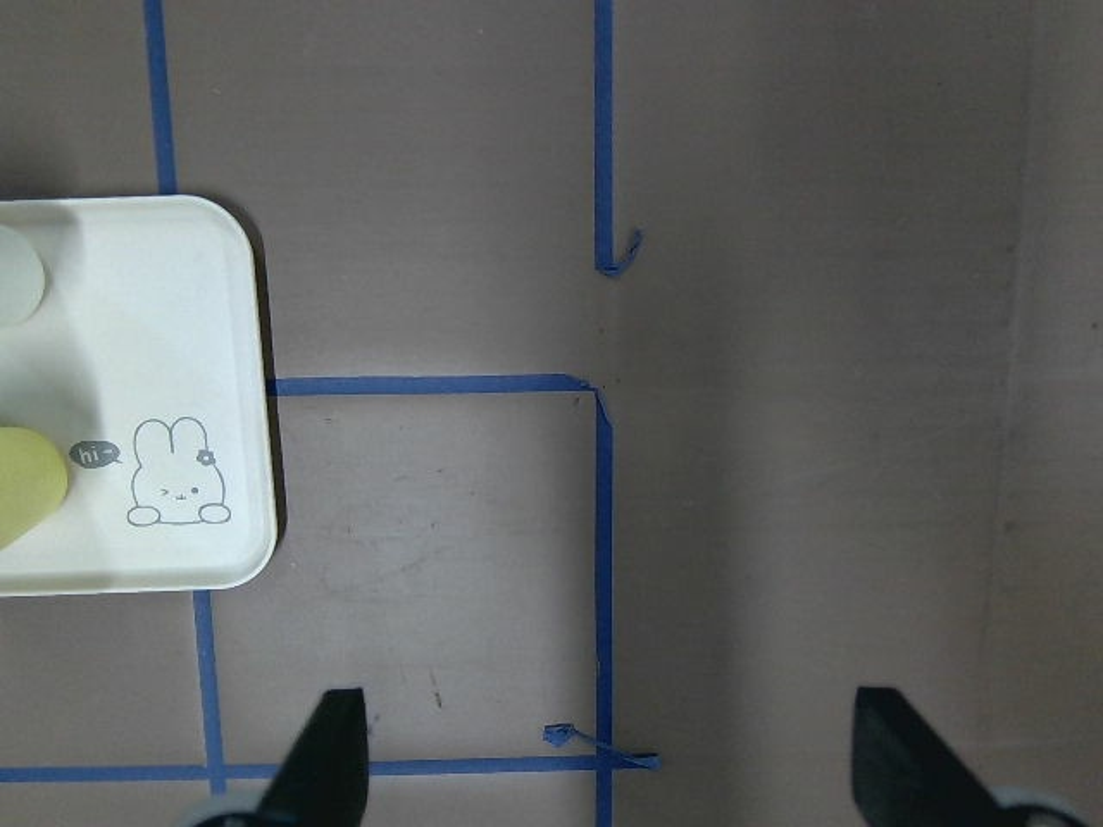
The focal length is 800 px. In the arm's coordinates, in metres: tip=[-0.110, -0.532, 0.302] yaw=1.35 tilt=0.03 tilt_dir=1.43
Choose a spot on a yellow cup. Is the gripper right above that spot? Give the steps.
Yellow cup: at (31, 466)
Spot straight below the gripper: (563, 456)
Offset right in the image ≈ -0.285 m
Offset up in the image ≈ 0.008 m
Image right, in the arm's axes = (cos(yaw), sin(yaw)) = (cos(1.35), sin(1.35)) = (0.219, 0.976)
Image up, in the arm's axes = (-sin(yaw), cos(yaw)) = (-0.976, 0.219)
Move = offset right · image right + offset up · image up = -0.285 · (0.219, 0.976) + 0.008 · (-0.976, 0.219) = (-0.070, -0.276) m
New position = tip + move = (-0.110, -0.532) + (-0.070, -0.276) = (-0.180, -0.808) m
Distance to move = √((-0.070)² + (-0.276)²) = 0.285 m
Lined up (within 0.02 m)? 0.285 ≥ 0.02, so no
